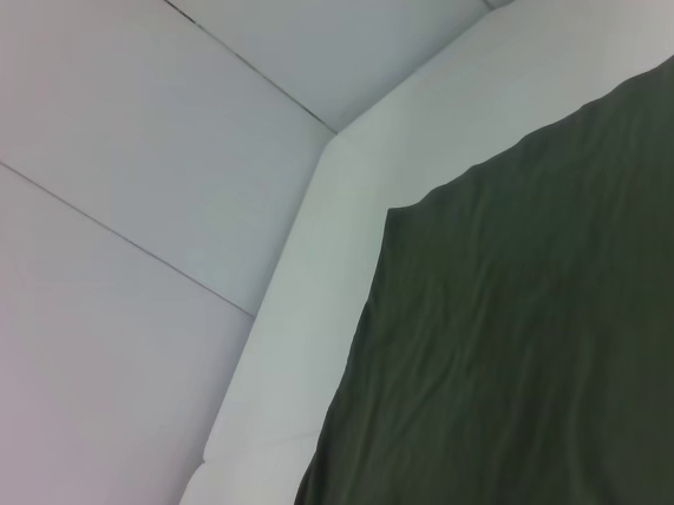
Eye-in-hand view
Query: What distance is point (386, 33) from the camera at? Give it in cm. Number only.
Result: 101.3
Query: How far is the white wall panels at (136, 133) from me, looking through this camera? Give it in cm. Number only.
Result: 100.2
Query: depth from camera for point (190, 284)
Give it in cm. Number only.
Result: 99.1
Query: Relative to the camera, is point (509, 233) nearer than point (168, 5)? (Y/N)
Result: Y
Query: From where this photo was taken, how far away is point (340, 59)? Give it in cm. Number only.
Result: 107.6
